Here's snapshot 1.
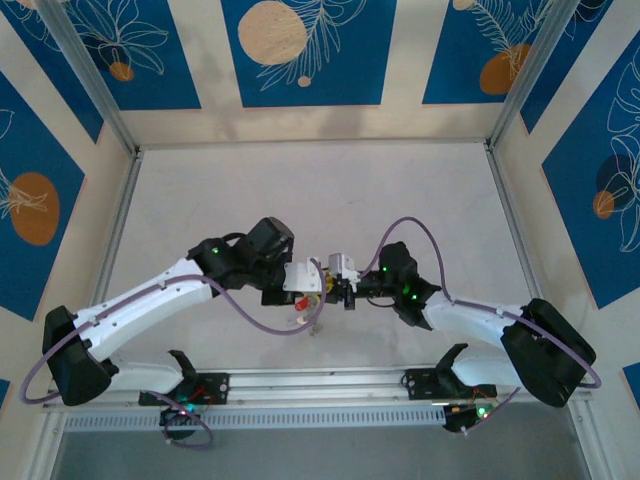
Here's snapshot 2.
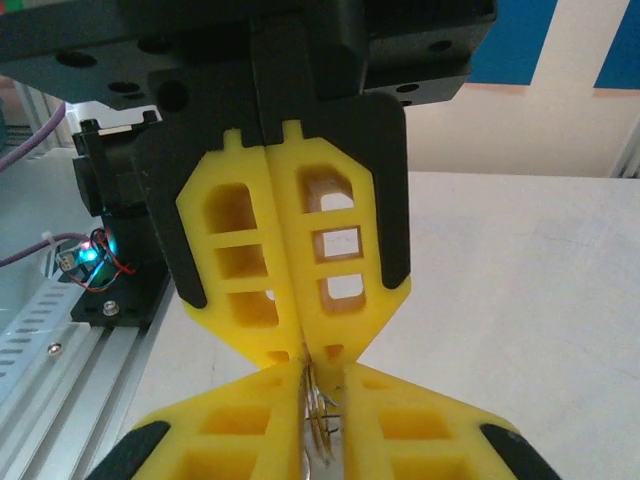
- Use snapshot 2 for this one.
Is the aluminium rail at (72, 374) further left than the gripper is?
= Yes.
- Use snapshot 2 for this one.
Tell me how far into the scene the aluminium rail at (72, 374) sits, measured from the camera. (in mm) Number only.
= 298
